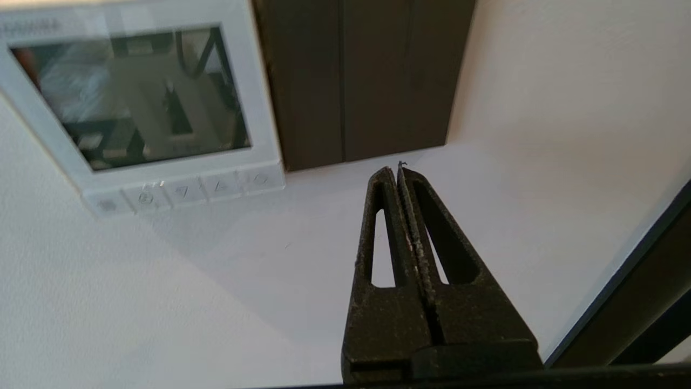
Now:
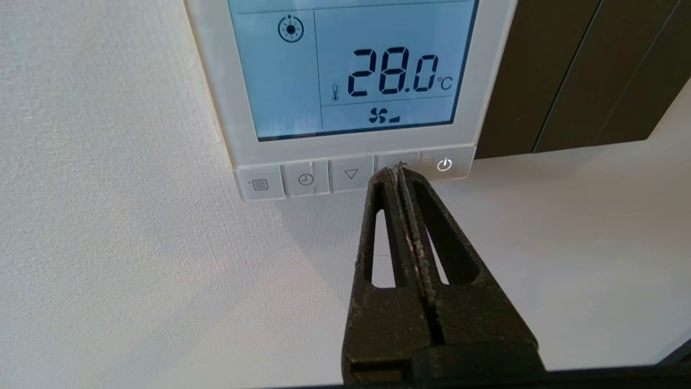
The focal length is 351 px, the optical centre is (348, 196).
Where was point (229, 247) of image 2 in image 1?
[113, 256]
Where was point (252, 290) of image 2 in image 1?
[148, 292]
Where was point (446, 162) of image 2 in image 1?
[261, 177]
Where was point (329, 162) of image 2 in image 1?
[160, 183]
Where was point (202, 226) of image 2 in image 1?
[83, 240]
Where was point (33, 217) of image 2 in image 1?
out of view
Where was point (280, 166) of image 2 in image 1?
[120, 190]
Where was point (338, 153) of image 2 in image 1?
[166, 175]
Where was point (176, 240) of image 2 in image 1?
[63, 253]
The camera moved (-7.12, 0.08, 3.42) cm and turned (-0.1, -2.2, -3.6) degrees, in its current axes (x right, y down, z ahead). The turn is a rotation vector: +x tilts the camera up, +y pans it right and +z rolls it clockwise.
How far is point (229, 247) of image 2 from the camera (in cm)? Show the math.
Match in image 1: (113, 256)
Lens distortion: small
Corrected for the turn = (113, 256) rotated by (0.1, 2.2, 3.6) degrees = (129, 240)
Shift in x = 129 − 229 = -100 px
Pixels from centre = 129 − 348 = -219 px
Depth = (focal length × move right − pixels from centre × move ahead) ÷ shift = (351 × (-7.12) − (-219) × 3.42) ÷ (-100) = (-2499.12 − (-748.98)) ÷ (-100) = -1750.14 ÷ (-100) = 17.5 cm
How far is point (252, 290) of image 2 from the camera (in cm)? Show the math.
Match in image 1: (148, 292)
Lens distortion: small
Corrected for the turn = (148, 292) rotated by (0.1, 2.2, 3.6) degrees = (160, 277)
Shift in x = 160 − 252 = -92 px
Pixels from centre = 160 − 348 = -188 px
Depth = (focal length × move right − pixels from centre × move ahead) ÷ shift = (351 × (-7.12) − (-188) × 3.42) ÷ (-92) = (-2499.12 − (-642.96)) ÷ (-92) = -1856.16 ÷ (-92) = 20.2 cm
